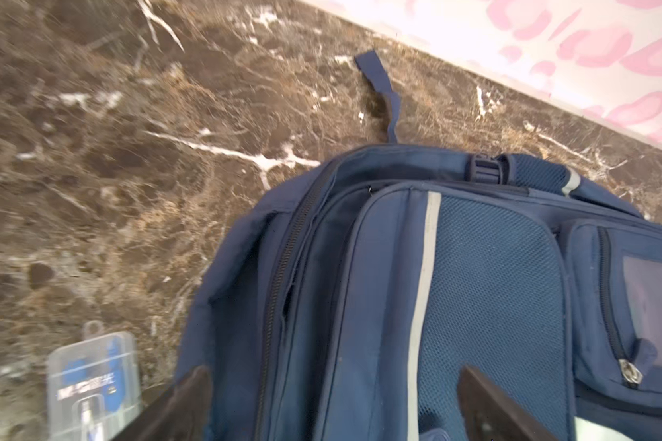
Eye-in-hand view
Q: I want to touch the strap at column 367, row 60. How should I move, in my own frame (millimetres)? Number only. Use signs: + is right and up and forward.
A: (45, 111, 291)
